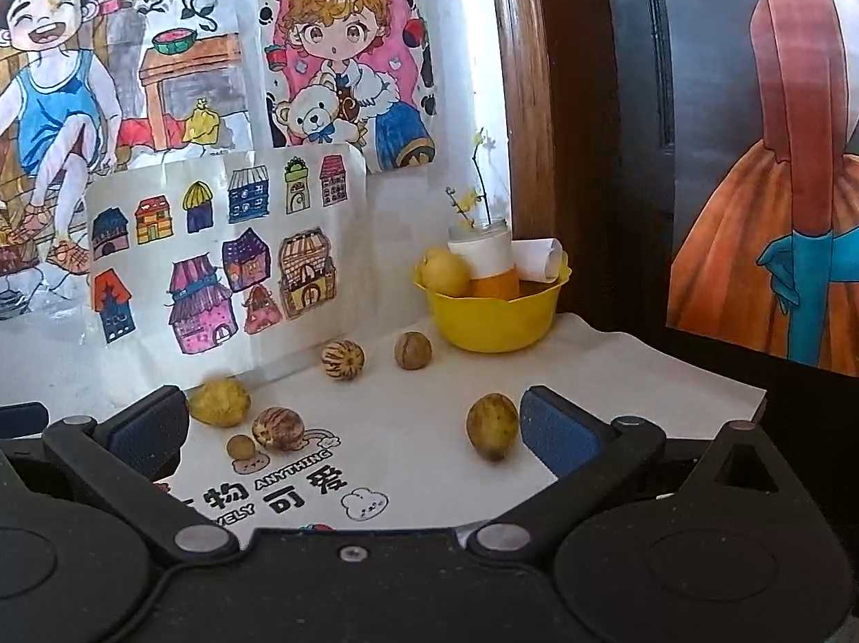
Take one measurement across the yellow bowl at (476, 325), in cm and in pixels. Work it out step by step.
Physical span ~ 16.1 cm
Edges: (431, 311), (556, 303)
Apparent span = sqrt((556 - 431)**2 + (311 - 303)**2) = 125 px
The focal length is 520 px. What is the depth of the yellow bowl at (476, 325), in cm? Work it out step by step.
Distance from the camera = focal length * physical span / apparent span = 520 * 16.1 / 125 = 67.0 cm
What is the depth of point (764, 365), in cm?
65.1
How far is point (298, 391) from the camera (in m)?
0.623
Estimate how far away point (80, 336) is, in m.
0.503
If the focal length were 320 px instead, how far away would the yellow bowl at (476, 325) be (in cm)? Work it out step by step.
Distance from the camera = focal length * physical span / apparent span = 320 * 16.1 / 125 = 41.2 cm
